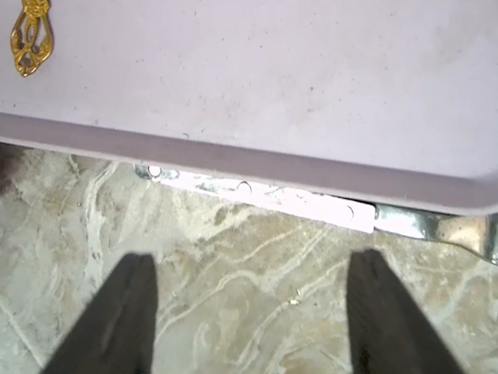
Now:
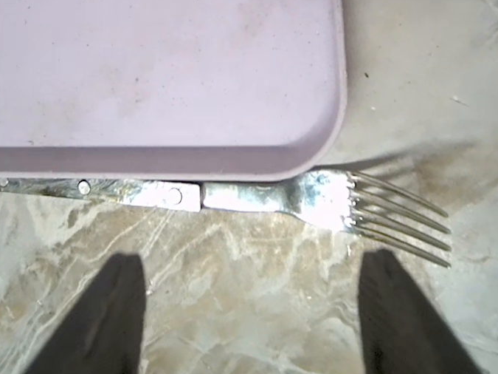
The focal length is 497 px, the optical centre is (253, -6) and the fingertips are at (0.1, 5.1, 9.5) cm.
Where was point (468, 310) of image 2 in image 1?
out of view
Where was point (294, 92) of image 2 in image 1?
[488, 125]
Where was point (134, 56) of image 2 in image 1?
[312, 64]
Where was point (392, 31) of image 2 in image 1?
out of view
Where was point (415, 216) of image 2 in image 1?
out of view
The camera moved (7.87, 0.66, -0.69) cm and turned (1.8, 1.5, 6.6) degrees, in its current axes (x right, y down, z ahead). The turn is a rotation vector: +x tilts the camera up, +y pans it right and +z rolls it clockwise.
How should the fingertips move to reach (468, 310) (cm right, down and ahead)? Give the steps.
Match in image 1: out of view, so can't triangulate
Depth by eye: about 20.0 cm
Right of the camera: about 8.7 cm
Down from the camera: about 11.9 cm
Offset = (right, down, depth) - fingertips = (8.7, 11.9, 20.0) - (0.1, 5.1, 9.5) = (8.6, 6.8, 10.5) cm
Between the fingers? no
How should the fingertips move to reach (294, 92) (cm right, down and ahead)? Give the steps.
Match in image 1: (488, 125)
Lens distortion: small
With the camera's turn undone = (488, 125) rotated by (-1.8, -1.5, -6.6) degrees = (488, 113)
Shift in x = 488 - 294 = 194 px
Pixels from centre = 488 - 253 = 235 px
Depth = (focal length * move right - pixels from centre * move ahead) / shift = (497 * 7.87 - 235 * (-0.69)) / 194 = (3911.39 - (-162.15)) / 194 = 4073.54 / 194 = 21.0 cm
Right of the camera: about 1.7 cm
Down from the camera: about 3.8 cm
Offset = (right, down, depth) - fingertips = (1.7, 3.8, 21.0) - (0.1, 5.1, 9.5) = (1.6, -1.3, 11.5) cm
Between the fingers? no
